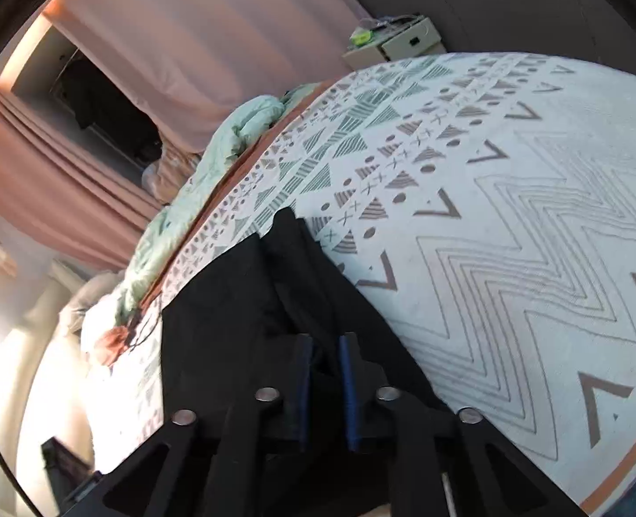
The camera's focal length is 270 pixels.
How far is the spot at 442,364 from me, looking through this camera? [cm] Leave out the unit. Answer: 15.4
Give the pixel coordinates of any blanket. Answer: 232,132
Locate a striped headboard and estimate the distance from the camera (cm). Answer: Not found.
